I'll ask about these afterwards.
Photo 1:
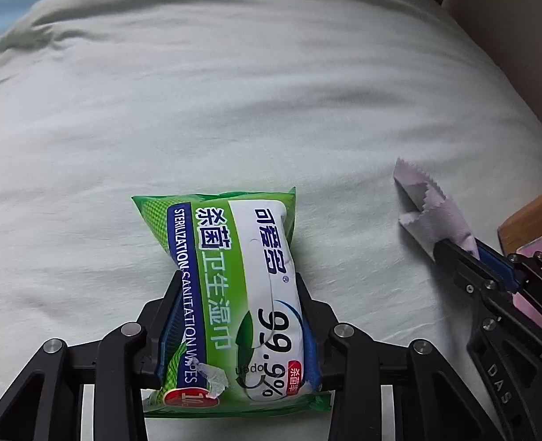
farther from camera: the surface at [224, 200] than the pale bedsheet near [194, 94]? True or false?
false

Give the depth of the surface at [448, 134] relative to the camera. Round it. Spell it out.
twenty-two centimetres

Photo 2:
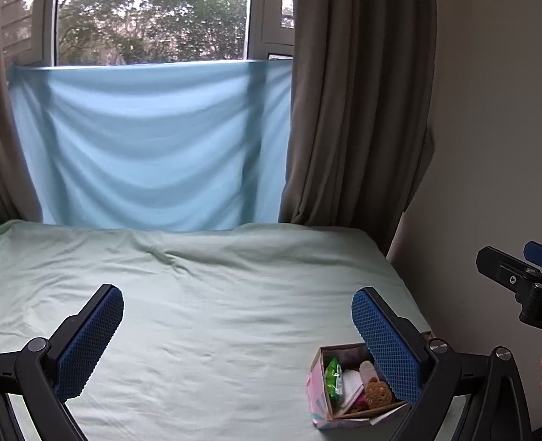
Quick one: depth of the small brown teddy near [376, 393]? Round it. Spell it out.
forty-eight centimetres

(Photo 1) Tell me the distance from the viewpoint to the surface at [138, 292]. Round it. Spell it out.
twelve centimetres

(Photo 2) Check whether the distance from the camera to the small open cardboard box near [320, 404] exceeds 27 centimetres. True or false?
true

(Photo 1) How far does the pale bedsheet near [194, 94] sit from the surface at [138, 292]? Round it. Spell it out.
fourteen centimetres

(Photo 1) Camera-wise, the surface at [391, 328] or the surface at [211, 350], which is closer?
the surface at [211, 350]

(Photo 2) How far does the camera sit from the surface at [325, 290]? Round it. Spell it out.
eighty-eight centimetres

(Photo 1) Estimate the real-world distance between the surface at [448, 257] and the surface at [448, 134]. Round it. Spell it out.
sixteen centimetres

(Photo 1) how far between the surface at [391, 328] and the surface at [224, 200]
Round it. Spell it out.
twelve centimetres

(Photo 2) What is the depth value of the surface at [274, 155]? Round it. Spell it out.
one hundred seven centimetres

